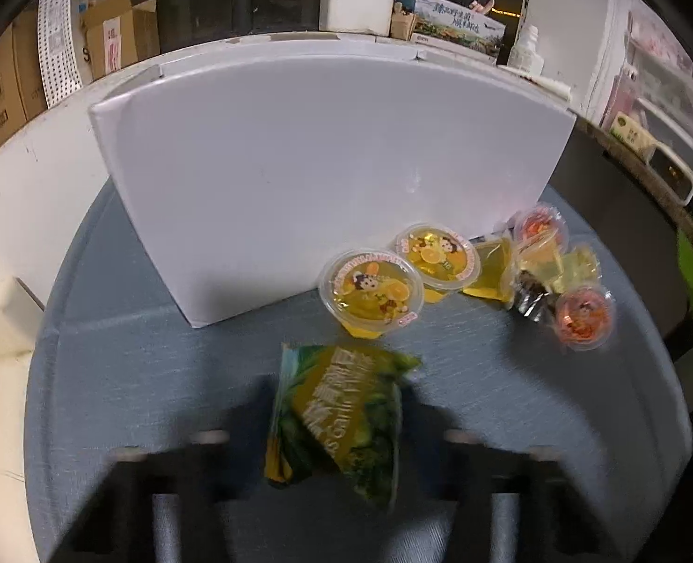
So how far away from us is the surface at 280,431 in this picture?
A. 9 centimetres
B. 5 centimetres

A.

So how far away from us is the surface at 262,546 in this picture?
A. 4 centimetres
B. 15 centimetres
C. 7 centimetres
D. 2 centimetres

C.

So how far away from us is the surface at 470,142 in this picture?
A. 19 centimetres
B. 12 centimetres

B.

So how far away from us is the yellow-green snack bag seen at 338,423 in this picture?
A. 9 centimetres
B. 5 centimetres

A.

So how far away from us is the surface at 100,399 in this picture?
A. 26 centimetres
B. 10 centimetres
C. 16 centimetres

B.

